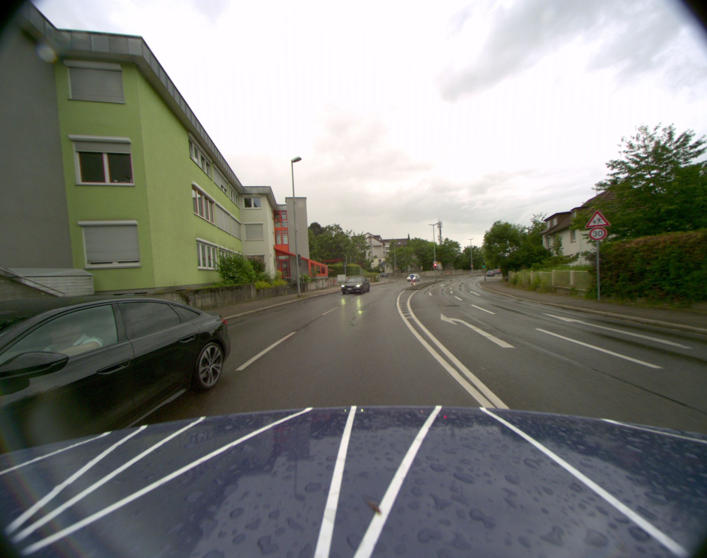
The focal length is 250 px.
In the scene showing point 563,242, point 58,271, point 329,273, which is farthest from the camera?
point 329,273

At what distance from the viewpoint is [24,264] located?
26.2ft

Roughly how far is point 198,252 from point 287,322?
939 centimetres

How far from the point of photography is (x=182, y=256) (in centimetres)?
1278

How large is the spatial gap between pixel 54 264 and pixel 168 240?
141 inches

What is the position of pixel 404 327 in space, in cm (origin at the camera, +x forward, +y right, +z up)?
(809, 166, -158)

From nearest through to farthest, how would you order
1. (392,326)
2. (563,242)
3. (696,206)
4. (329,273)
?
(392,326), (696,206), (563,242), (329,273)

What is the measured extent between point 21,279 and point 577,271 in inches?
1004

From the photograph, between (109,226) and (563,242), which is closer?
(109,226)

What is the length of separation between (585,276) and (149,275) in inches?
812

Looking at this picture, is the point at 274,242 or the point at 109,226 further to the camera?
the point at 274,242

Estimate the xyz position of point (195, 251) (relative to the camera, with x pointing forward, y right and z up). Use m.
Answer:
(14.34, -9.01, 1.58)

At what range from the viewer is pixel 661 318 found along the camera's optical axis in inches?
312

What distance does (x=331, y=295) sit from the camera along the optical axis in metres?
22.7

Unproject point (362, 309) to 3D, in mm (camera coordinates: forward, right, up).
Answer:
(12802, 446, -1576)

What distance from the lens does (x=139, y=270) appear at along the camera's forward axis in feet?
33.1

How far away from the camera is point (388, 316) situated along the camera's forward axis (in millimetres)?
10633

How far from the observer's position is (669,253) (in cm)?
843

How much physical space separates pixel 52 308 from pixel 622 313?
18.0 meters

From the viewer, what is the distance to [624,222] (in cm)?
1253

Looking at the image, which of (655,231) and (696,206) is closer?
(696,206)

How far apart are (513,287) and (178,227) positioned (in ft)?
87.2

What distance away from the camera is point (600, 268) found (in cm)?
1150
